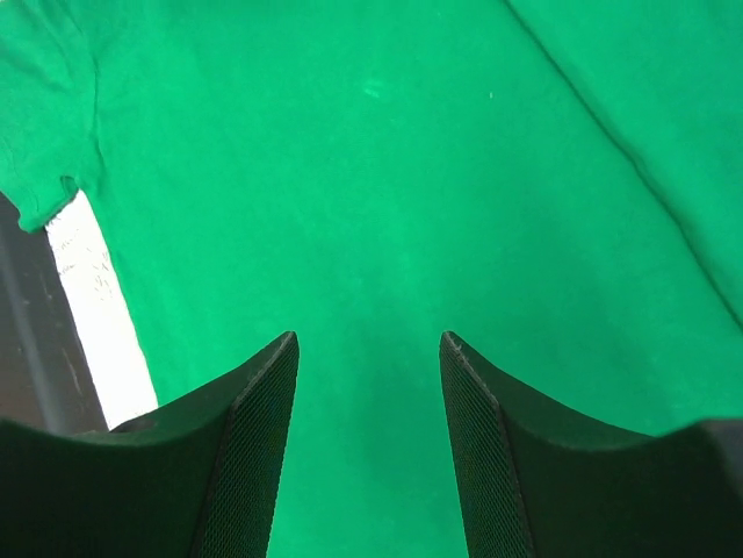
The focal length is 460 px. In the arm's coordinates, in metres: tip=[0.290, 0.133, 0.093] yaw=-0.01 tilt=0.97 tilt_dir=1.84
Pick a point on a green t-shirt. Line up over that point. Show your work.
Green t-shirt: pixel (367, 177)
Where the gripper would land: (430, 330)
Offset right in the picture ≈ -0.032 m
Offset up in the picture ≈ 0.079 m
Picture right, in the arm's axes = (cos(yaw), sin(yaw)) = (cos(-0.01), sin(-0.01)) = (1.000, -0.010)
Picture up, in the arm's axes = (-sin(yaw), cos(yaw)) = (0.010, 1.000)
Move = offset right × picture right + offset up × picture up = -0.032 × (1.000, -0.010) + 0.079 × (0.010, 1.000) = (-0.031, 0.079) m
Goal = tip + move = (0.290, 0.133) + (-0.031, 0.079) = (0.259, 0.212) m
Distance to move = √((-0.031)² + 0.079²) = 0.085 m
Lined up to begin with (within 0.02 m)? 0.085 ≥ 0.02, so no
